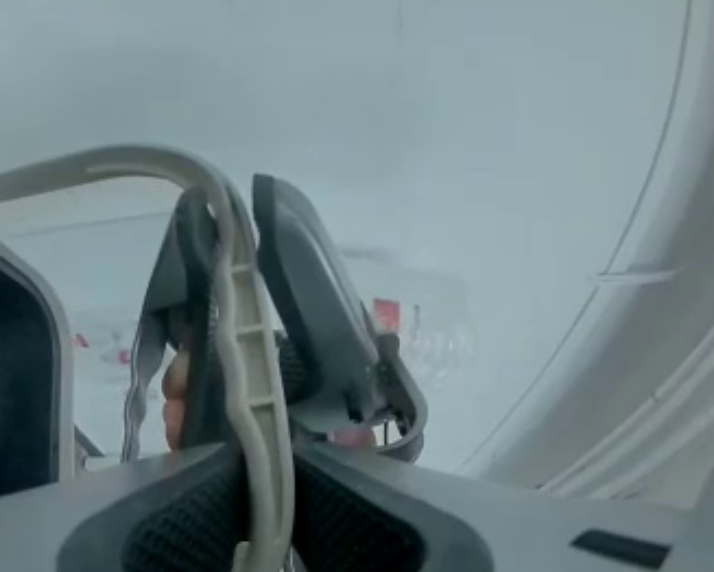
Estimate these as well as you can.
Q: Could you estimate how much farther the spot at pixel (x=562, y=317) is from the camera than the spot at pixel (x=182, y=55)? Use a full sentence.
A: Along the optical axis, the spot at pixel (x=562, y=317) lies beyond the spot at pixel (x=182, y=55) by 55.9 centimeters.
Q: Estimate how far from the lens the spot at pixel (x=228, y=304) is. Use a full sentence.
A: Along the camera's viewing axis, the spot at pixel (x=228, y=304) is 10.4 centimeters out.
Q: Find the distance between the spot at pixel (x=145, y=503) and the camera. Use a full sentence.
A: The spot at pixel (x=145, y=503) appears at a camera distance of 5.5 centimeters.
